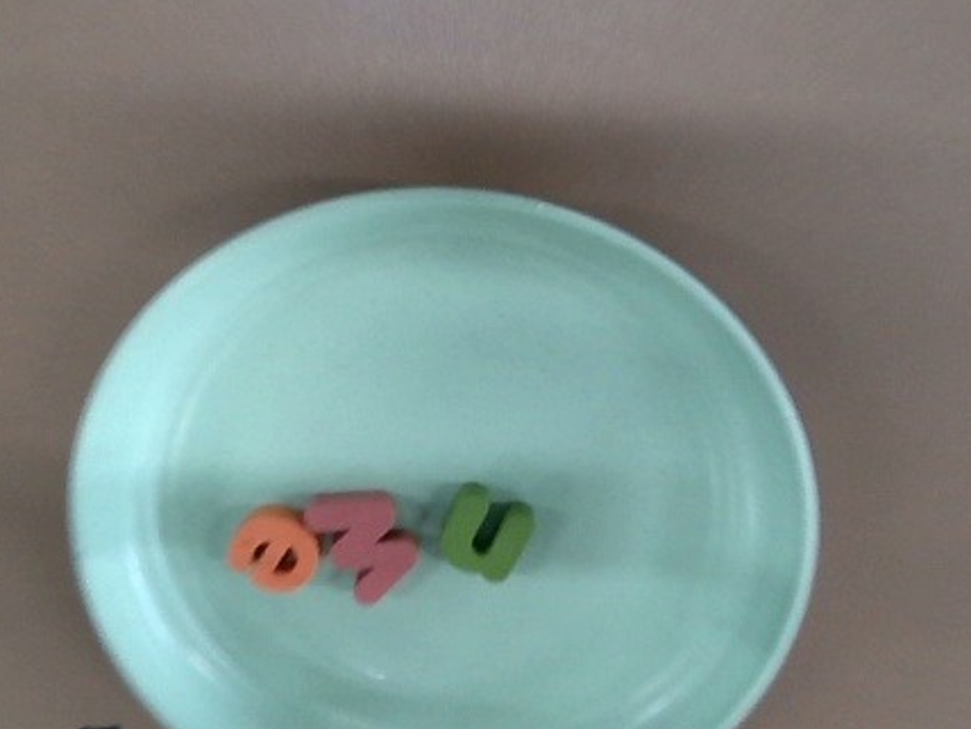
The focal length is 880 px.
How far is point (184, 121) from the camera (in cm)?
22.1
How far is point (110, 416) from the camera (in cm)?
22.6
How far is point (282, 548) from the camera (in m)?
0.252
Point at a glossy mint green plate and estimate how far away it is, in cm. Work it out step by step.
Location: (411, 344)
Endpoints: (71, 515), (815, 515)
Span in the image = 815 − 71 = 744 px
True span ≈ 19.5 cm
Depth = focal length × true span ÷ span in the image = 880 × 19.5 ÷ 744 = 23.1 cm
